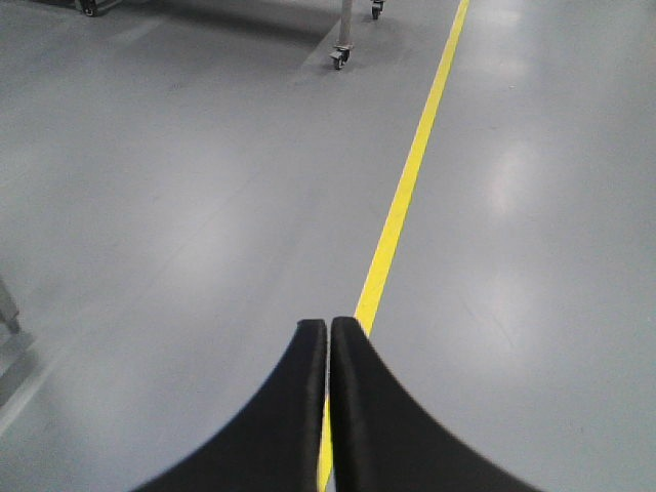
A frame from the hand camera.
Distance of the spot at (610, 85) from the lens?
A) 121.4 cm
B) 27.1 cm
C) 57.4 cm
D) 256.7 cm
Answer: D
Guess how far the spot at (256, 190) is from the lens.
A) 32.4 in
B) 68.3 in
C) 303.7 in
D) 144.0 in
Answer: B
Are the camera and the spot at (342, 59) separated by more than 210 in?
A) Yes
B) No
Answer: B
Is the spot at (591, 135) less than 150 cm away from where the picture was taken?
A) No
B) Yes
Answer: A
